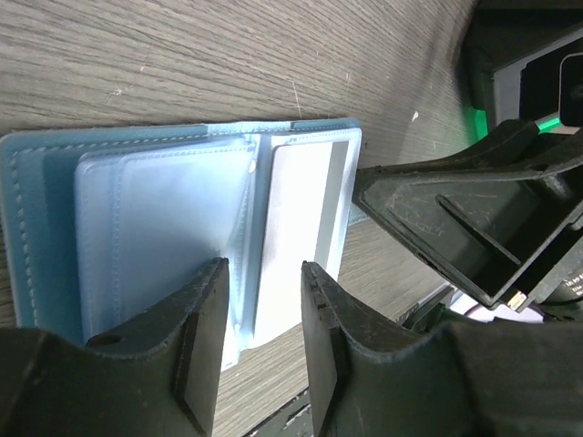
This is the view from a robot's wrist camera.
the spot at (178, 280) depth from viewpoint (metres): 0.125
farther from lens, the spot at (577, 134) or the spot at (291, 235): spot at (577, 134)
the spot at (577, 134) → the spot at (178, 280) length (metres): 0.199
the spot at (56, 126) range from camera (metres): 0.089
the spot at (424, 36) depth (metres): 0.248
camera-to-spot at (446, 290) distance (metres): 0.559
